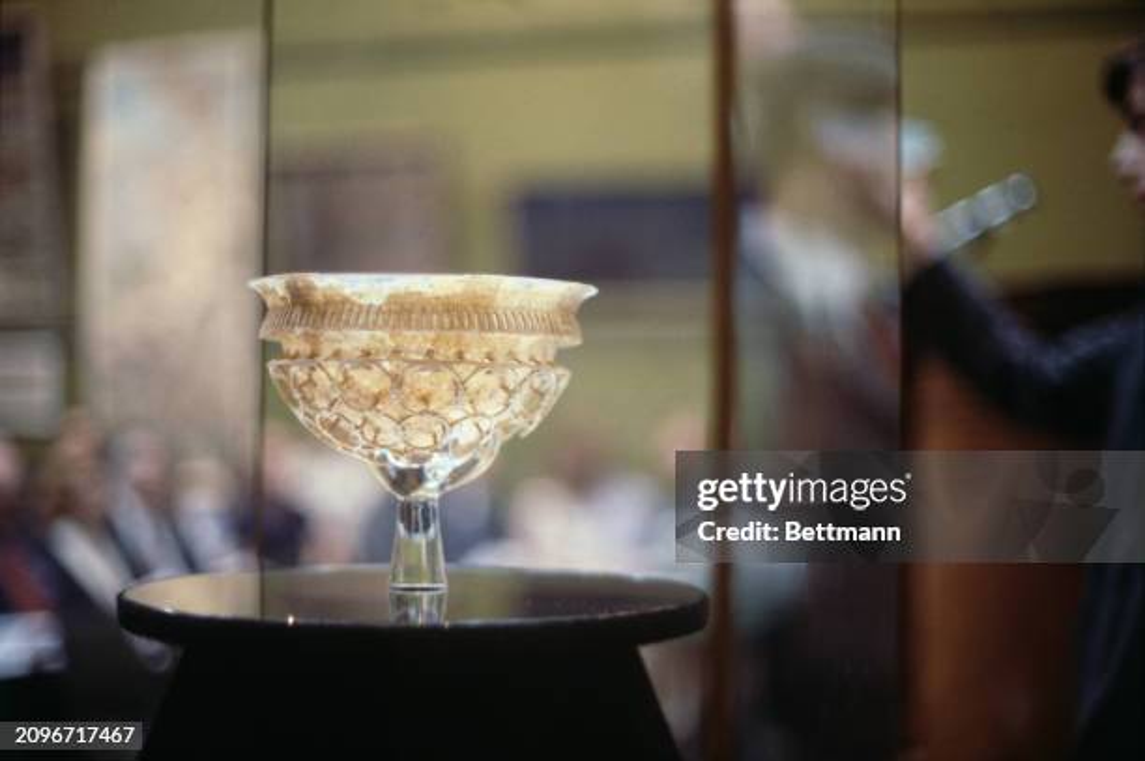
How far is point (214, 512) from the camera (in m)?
4.328
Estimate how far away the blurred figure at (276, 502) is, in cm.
377.9
